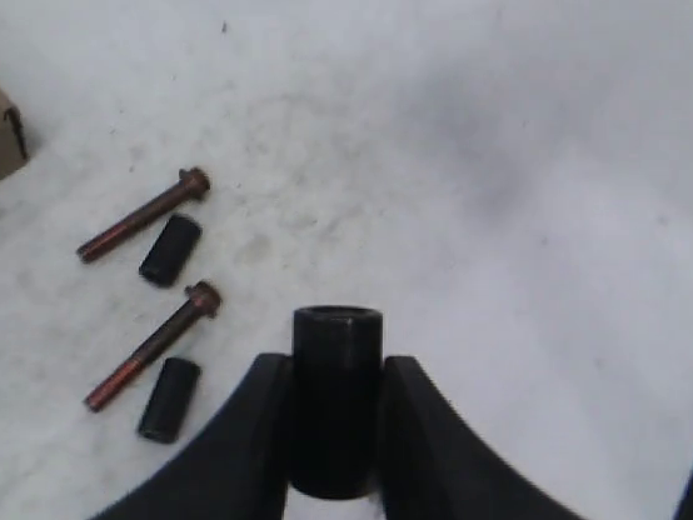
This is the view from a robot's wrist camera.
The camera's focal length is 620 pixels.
Point (253, 249) appears at a camera distance of 33.0 cm.
Point (430, 263) appears at a camera distance of 35.2 cm.
Point (566, 321) appears at a camera distance of 35.5 cm.
Point (293, 225) appears at a camera distance of 34.2 cm.
Point (684, 61) appears at a camera distance of 47.1 cm.
Point (656, 14) appears at a camera distance of 48.9 cm.
From the lens, point (149, 261) is about 29.9 cm away.
